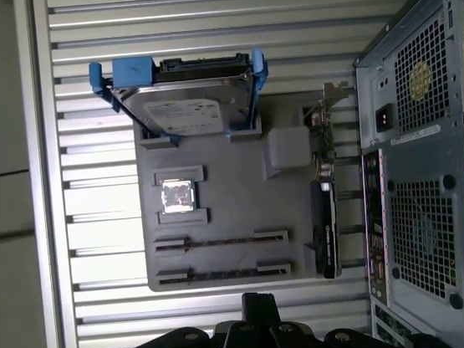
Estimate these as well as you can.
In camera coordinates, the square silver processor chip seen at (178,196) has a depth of 358 mm.
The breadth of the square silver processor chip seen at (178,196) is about 36 mm.
